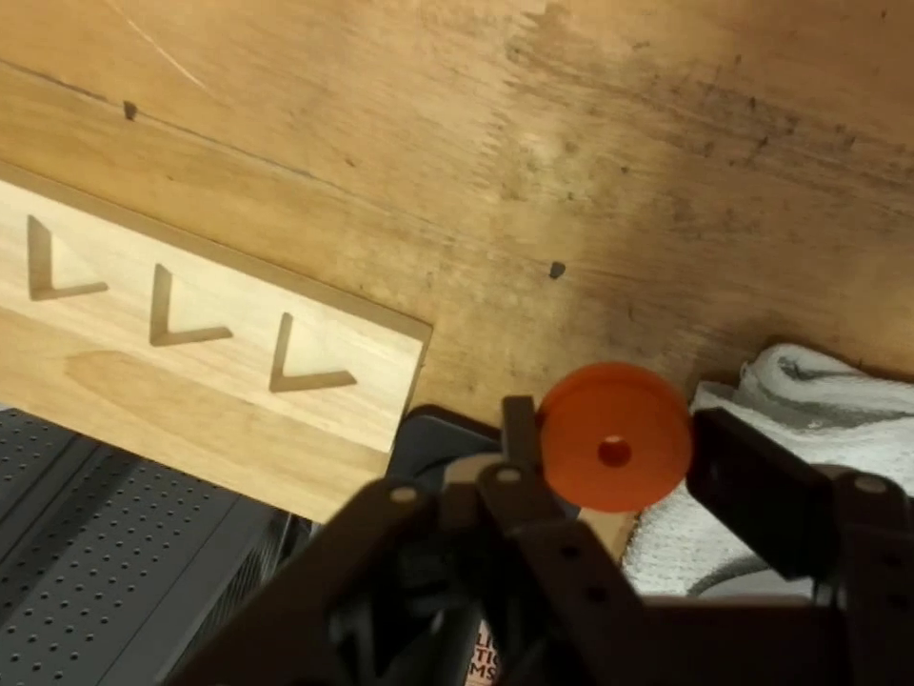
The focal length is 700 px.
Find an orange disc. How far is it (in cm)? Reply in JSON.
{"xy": [613, 405], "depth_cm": 15.3}
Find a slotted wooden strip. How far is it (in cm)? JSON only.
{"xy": [126, 277], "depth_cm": 25.1}
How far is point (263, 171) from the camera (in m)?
0.236
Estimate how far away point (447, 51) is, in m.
0.208
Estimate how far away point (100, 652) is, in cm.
79.8
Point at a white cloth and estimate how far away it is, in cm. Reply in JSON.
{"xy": [842, 420], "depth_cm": 22.4}
